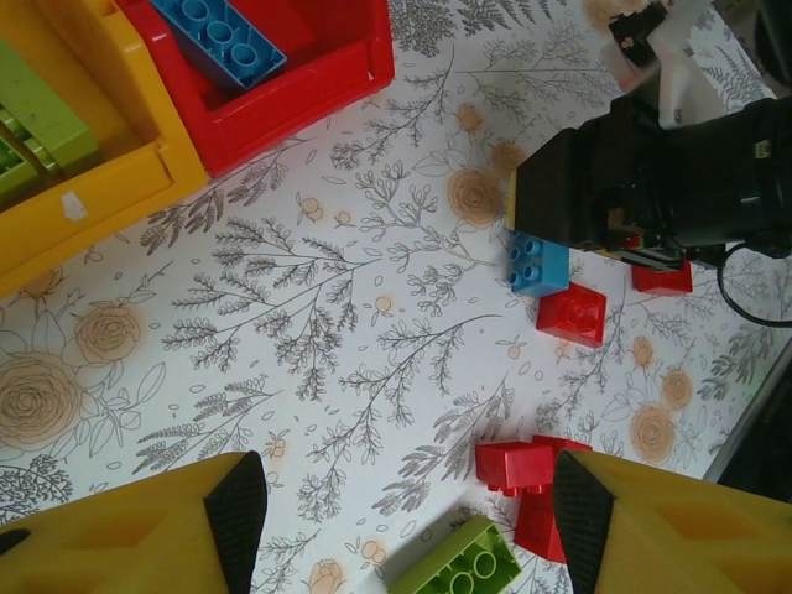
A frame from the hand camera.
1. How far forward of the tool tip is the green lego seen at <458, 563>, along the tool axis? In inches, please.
3.7 inches
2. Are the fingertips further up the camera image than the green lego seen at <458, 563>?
yes
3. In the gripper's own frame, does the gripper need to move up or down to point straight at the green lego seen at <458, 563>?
down
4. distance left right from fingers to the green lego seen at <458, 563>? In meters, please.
right: 0.028 meters
